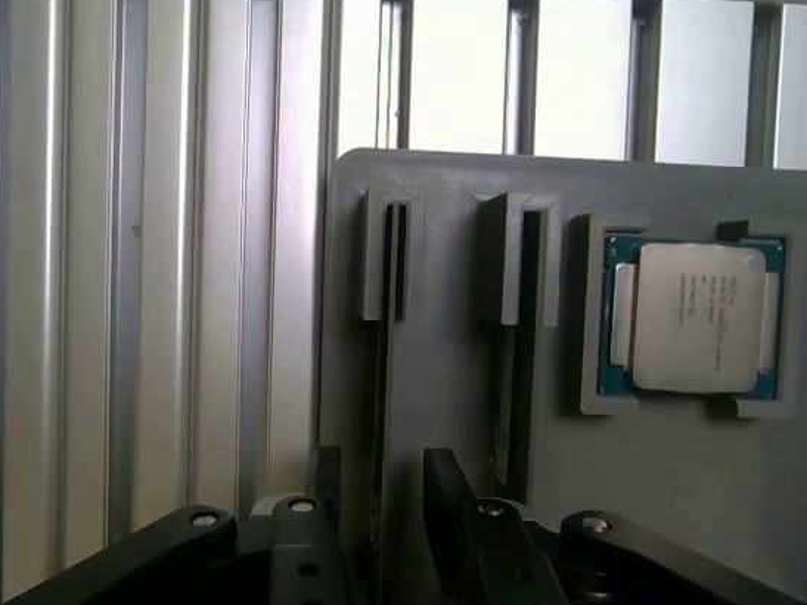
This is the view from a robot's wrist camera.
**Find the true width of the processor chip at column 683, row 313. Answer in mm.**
51 millimeters.

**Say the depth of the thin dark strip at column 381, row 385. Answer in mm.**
163 millimeters.

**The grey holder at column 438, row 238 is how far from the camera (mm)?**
174 millimeters.

